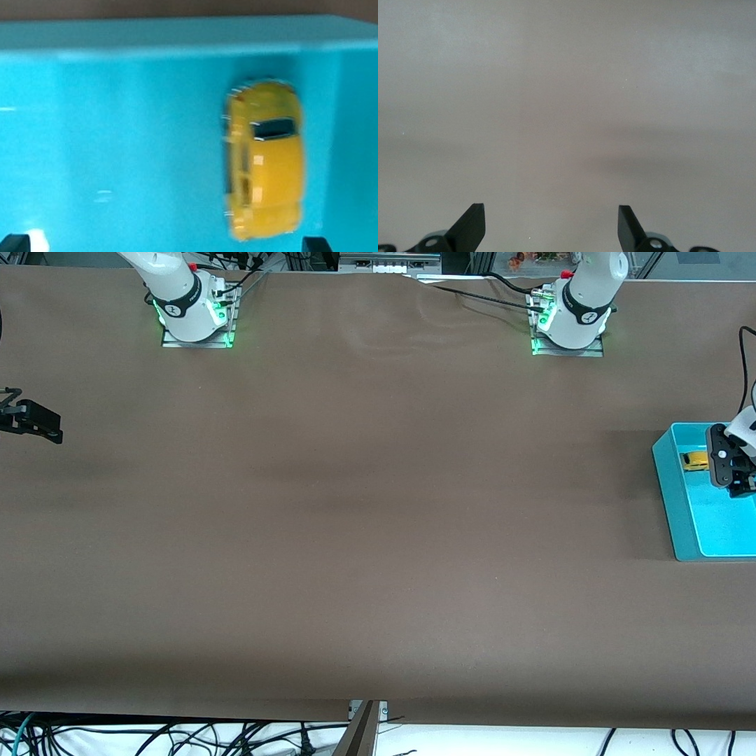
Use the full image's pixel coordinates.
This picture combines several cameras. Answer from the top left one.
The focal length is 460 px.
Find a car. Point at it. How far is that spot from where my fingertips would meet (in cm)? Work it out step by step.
Where the fingertips would meet: at (168, 246), depth ≈ 16.4 cm
Car: at (265, 160), depth ≈ 25.9 cm
Ahead = object depth - fingertip depth = 25.9 - 16.4 = 9.5 cm
Right of the fingertips ≈ 4.9 cm
Down from the fingertips ≈ -1.3 cm
Total distance = √(ahead² + right² + down²) = √(9.5² + 4.9² + (-1.3)²) = 10.8 cm
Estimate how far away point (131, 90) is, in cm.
27.0
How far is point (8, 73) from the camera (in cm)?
25.3
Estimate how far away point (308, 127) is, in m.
0.30
